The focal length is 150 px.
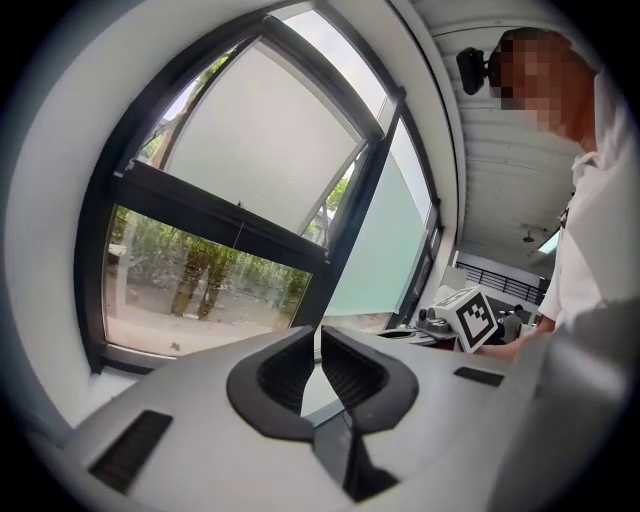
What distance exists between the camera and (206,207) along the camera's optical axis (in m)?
0.362

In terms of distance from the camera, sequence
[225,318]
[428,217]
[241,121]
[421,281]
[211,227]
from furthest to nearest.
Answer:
[421,281] > [428,217] > [225,318] > [241,121] > [211,227]

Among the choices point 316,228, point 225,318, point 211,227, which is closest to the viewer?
point 211,227

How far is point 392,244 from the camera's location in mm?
1293

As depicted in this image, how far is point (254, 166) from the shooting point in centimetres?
63.1

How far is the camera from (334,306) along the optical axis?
987 mm

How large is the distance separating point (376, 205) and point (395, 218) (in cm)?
35.5

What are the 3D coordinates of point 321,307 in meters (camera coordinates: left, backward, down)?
(-0.019, -0.735, 0.269)

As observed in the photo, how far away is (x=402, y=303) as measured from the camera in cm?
184.3

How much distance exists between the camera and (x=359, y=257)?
101.3cm

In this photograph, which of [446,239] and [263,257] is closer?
[263,257]

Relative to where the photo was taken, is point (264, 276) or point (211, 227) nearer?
point (211, 227)

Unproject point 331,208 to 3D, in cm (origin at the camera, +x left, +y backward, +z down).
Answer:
(-7.9, -84.4, -26.4)

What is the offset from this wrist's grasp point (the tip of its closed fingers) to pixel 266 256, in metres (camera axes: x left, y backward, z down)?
(0.192, -0.417, -0.045)

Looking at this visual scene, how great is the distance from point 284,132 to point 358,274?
38.59 inches

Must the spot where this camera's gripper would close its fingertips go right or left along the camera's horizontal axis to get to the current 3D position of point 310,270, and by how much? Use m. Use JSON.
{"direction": "left", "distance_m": 0.041}

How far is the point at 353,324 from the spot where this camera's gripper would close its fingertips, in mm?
1437

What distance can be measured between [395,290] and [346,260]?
1307 mm

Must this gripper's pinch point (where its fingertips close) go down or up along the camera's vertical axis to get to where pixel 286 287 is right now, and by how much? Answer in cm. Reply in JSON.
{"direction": "down", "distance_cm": 12.6}

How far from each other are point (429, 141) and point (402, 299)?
1.909 meters

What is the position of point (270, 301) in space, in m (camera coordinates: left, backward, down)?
(0.255, -0.775, 0.255)

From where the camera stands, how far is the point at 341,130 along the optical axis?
71.3 centimetres

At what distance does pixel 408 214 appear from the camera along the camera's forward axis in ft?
4.509

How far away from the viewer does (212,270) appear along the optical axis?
0.583 meters

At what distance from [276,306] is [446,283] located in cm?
284.4

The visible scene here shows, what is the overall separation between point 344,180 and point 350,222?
0.309m

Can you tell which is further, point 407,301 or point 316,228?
point 407,301
